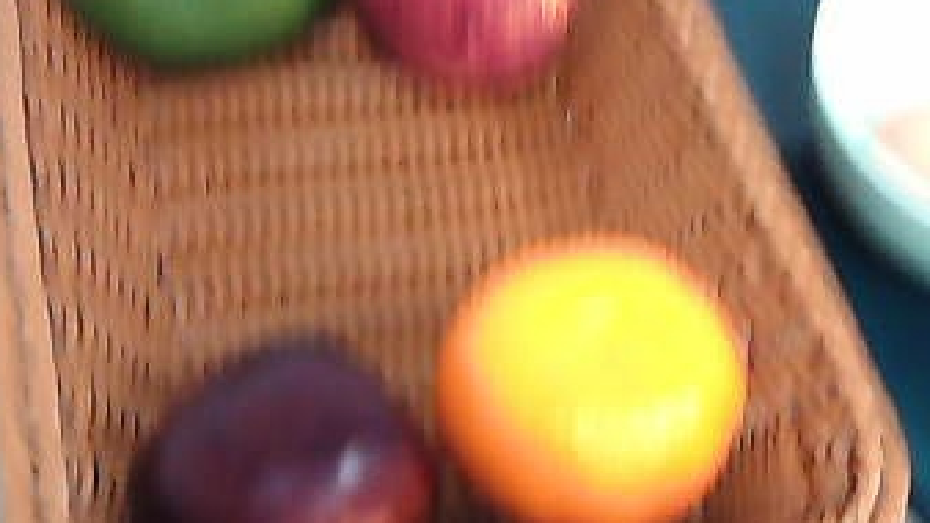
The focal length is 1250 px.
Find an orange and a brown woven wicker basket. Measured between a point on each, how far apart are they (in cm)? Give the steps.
Orange: pixel (592, 378), depth ≈ 28.5 cm
Brown woven wicker basket: pixel (177, 221), depth ≈ 36.2 cm
Offset across the image ≈ 13.0 cm
Depth offset = 36.2 - 28.5 = 7.7 cm
Straight-line distance = √(offset across the image² + depth offset²) = √(13.0² + 7.7²) = 15.1 cm
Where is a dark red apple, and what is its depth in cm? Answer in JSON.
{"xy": [287, 477], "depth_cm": 26.5}
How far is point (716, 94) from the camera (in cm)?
34.6
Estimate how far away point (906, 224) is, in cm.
35.5
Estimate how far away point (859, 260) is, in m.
0.40
